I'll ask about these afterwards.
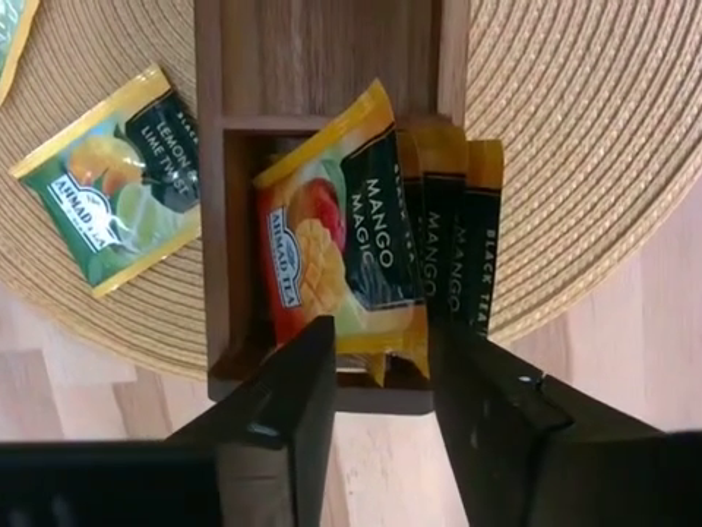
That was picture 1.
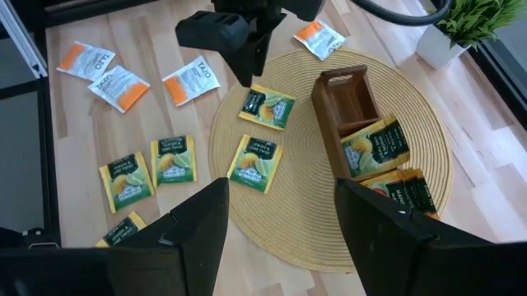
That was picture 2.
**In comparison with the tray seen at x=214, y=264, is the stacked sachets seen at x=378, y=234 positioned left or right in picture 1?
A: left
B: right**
B: right

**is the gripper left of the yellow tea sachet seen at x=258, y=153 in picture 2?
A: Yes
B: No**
B: No

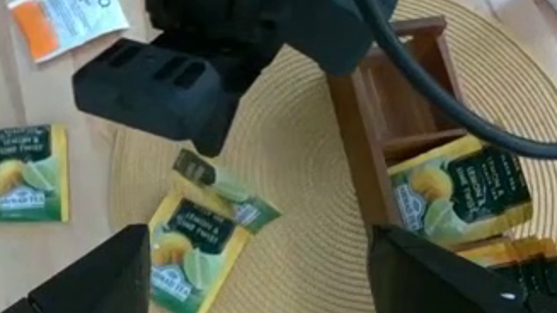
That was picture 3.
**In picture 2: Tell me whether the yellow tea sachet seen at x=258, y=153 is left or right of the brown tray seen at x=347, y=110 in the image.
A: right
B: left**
B: left

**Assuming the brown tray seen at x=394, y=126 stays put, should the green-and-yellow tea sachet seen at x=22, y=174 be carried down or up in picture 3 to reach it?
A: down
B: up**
B: up

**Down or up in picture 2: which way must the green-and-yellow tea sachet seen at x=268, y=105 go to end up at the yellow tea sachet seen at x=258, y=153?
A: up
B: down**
B: down

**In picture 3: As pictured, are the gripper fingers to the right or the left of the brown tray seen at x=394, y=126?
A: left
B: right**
A: left

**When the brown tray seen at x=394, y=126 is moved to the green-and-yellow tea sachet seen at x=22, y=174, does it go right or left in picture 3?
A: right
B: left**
B: left

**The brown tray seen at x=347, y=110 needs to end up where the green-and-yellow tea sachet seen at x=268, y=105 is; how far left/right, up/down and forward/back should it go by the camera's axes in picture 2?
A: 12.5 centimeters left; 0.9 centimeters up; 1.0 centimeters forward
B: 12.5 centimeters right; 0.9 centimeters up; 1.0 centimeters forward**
A: 12.5 centimeters left; 0.9 centimeters up; 1.0 centimeters forward

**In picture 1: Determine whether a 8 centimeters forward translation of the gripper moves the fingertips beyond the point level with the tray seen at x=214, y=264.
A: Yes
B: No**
A: Yes

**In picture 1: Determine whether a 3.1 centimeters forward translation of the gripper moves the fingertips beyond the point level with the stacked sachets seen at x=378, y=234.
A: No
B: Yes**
B: Yes

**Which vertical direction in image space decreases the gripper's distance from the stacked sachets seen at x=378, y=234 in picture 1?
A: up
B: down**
A: up

